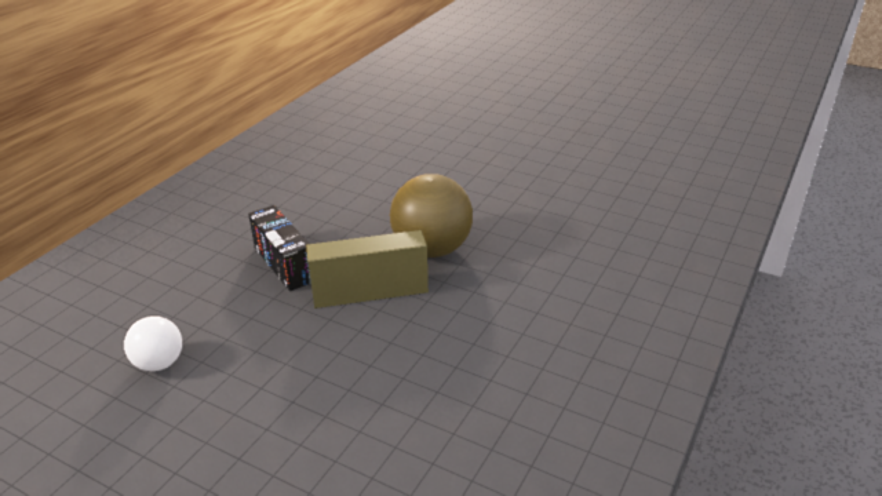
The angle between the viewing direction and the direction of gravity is 54 deg.
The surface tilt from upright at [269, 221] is 90 deg.
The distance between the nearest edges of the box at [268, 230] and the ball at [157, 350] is 3.9 in.
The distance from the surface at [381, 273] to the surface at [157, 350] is 7.0 in.
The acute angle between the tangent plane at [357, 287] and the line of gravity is 0 deg.
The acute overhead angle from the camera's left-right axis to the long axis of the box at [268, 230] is 57 deg.
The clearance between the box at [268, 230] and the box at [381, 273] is 0.4 in.
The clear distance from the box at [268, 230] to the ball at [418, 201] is 2.9 in.
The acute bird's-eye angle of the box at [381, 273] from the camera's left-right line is 12 deg.
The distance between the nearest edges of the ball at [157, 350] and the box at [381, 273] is 4.2 in.
